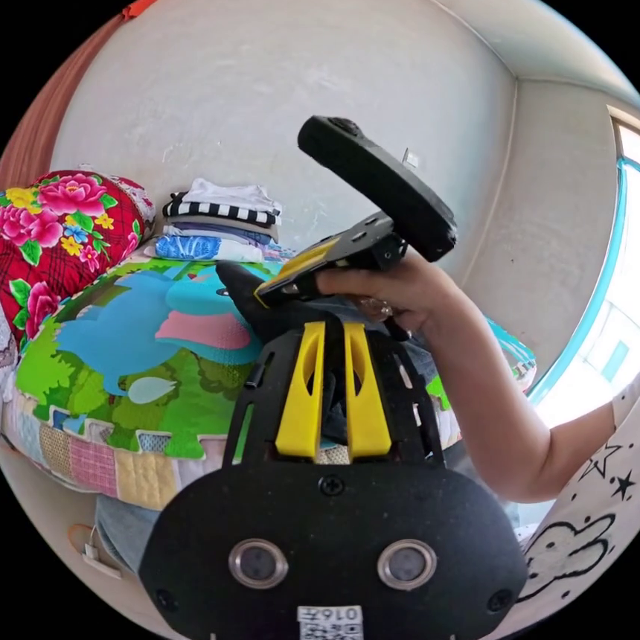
Input: Depth check: which is nearer the camera, the surface at 276,184 or the surface at 213,445?
Output: surface at 213,445
Input: Depth check: which is nearer the camera, the surface at 451,427 or the surface at 278,166?
Output: surface at 451,427
Input: Depth check: which is nearer the camera, the surface at 279,250 or the surface at 290,338?
Output: surface at 290,338
Input: If you stretched a string from the surface at 278,166 straight to the surface at 451,427, how long would it be, in meters? Leave out the unit.
Output: 1.191
Input: depth of the surface at 446,168
(Unit: meters) Leave out the unit.
Output: 1.050
Input: Estimate the distance that separates the surface at 446,168 and the surface at 276,184. (Unit: meters) Leave out the unit.
Output: 1.152
